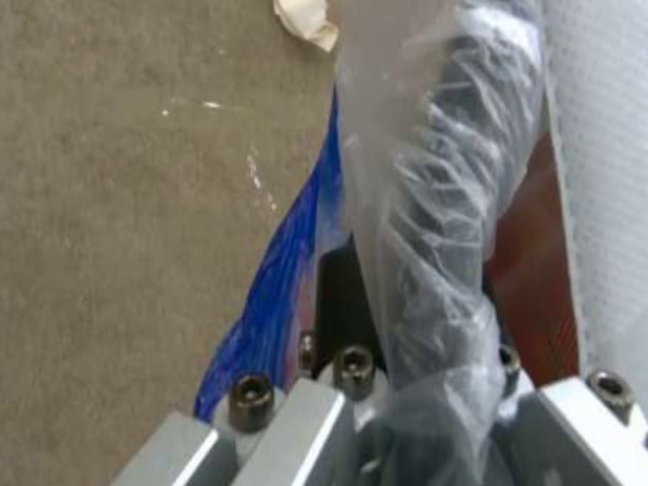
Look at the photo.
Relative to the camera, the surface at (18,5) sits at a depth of 49.6 cm.
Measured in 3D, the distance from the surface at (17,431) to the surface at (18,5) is 30.5 cm.
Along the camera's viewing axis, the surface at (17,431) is 37.5 cm out.
